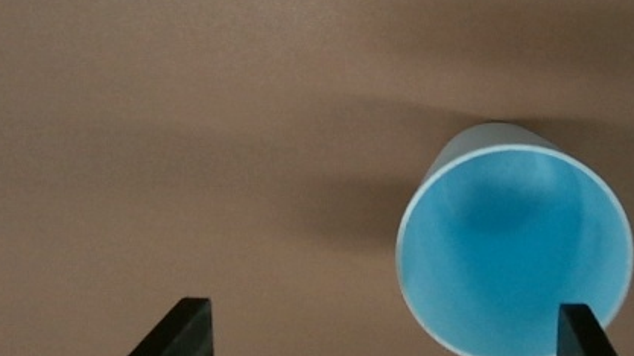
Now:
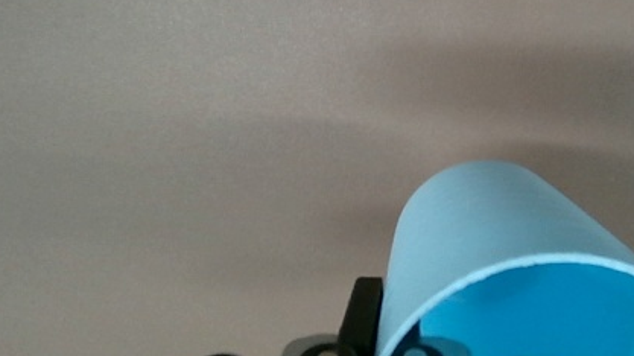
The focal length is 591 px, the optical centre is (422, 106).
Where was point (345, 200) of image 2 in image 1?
[413, 84]
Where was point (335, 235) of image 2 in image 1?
[402, 120]
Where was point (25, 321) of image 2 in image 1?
[94, 207]
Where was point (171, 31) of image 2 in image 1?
out of view
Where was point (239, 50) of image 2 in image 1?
out of view
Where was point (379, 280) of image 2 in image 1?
on the gripper
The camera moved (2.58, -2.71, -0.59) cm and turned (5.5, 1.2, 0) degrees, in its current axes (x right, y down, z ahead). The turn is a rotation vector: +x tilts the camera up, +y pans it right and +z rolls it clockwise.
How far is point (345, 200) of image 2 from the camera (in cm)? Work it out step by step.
In image 1: (413, 84)
Lens distortion: small
Corrected for the turn = (413, 84) rotated by (-5.5, -1.2, 0) degrees = (401, 141)
Parallax in y = 141 - 200 = -59 px
Pixels from centre = 141 - 106 = 35 px
Depth = (focal length * move down - pixels from centre * move ahead) / parallax = (591 * (-2.71) - 35 * (-0.59)) / (-59) = (-1601.61 - (-20.65)) / (-59) = -1580.96 / (-59) = 26.8 cm
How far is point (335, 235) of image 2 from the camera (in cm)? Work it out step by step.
In image 1: (402, 120)
Lens distortion: small
Corrected for the turn = (402, 120) rotated by (-5.5, -1.2, 0) degrees = (389, 177)
Parallax in y = 177 - 235 = -58 px
Pixels from centre = 177 - 106 = 71 px
Depth = (focal length * move down - pixels from centre * move ahead) / parallax = (591 * (-2.71) - 71 * (-0.59)) / (-58) = (-1601.61 - (-41.89)) / (-58) = -1559.72 / (-58) = 26.9 cm
